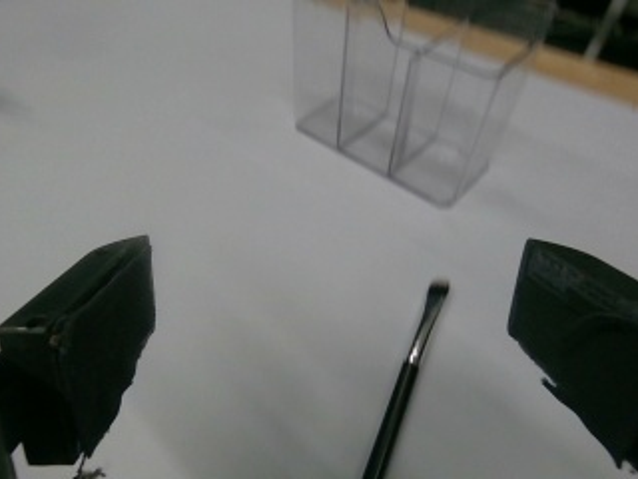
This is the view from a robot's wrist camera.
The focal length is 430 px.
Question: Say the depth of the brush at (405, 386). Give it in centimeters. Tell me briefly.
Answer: About 19.3 centimetres.

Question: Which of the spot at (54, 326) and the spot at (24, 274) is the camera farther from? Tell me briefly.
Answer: Looks like the spot at (24, 274).

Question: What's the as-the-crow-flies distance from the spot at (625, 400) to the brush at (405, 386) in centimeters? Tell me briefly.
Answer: Just about 13.2 centimetres.

